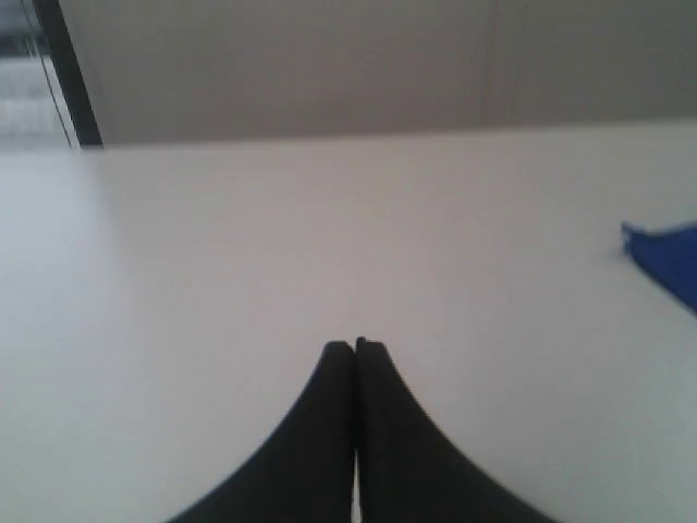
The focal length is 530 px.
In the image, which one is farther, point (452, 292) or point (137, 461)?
point (452, 292)

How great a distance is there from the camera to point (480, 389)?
0.872 ft

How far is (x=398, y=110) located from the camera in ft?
1.958

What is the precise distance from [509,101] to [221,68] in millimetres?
314

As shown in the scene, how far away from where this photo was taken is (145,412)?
0.856 feet

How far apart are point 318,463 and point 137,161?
51.3 centimetres

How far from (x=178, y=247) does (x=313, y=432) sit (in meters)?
0.331

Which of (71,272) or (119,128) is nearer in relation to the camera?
(71,272)

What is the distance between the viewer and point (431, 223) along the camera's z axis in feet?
1.334

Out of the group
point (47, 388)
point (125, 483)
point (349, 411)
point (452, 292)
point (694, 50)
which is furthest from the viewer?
point (694, 50)

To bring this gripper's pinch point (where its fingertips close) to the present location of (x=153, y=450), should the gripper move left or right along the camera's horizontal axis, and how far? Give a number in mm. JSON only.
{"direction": "left", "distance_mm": 88}

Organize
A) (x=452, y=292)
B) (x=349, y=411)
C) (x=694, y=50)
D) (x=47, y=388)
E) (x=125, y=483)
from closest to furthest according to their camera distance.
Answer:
(x=349, y=411)
(x=125, y=483)
(x=47, y=388)
(x=452, y=292)
(x=694, y=50)

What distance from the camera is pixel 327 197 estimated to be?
452 millimetres

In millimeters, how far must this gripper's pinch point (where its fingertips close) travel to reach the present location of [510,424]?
157

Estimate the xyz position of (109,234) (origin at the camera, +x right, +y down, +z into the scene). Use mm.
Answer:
(-180, -2, 409)

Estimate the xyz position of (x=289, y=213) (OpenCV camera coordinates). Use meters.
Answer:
(-0.046, -0.020, 0.429)

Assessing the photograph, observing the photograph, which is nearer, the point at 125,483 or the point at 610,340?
the point at 125,483

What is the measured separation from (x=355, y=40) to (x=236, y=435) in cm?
43.1

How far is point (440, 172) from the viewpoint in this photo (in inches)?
19.26

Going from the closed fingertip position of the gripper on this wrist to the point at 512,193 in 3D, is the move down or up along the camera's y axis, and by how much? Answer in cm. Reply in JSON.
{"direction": "up", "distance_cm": 6.9}

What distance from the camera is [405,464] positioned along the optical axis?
0.234ft

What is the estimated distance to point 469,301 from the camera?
0.325m

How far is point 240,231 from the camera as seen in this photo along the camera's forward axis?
0.406 metres

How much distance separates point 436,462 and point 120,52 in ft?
1.916

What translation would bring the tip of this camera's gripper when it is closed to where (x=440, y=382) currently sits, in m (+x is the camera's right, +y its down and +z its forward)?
(0.045, 0.041, 0.150)

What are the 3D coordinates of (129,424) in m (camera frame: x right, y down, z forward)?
(-0.103, 0.088, 0.255)

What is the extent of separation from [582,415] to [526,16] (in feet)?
1.428
